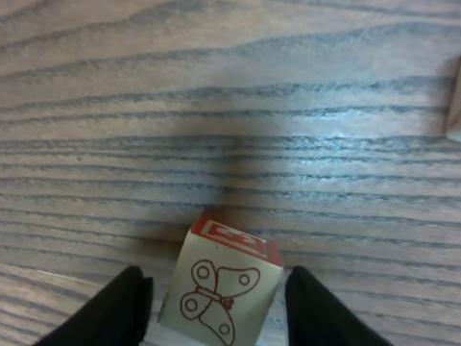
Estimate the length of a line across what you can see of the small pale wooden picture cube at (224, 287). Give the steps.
Real span ≈ 2.9 cm
Edge pixels: (175, 269), (270, 305)
Span in pixels = √((270 - 175)² + (305 - 269)²) = 102 px
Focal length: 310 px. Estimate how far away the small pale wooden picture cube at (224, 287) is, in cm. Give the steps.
Depth = focal length × real span / span in pixels = 310 × 2.9 / 102 = 8.8 cm
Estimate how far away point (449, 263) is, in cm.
10.9
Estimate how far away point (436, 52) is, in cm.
10.8
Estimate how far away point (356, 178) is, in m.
0.11
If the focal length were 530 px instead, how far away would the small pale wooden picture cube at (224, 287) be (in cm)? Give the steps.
Depth = focal length × real span / span in pixels = 530 × 2.9 / 102 = 15.1 cm
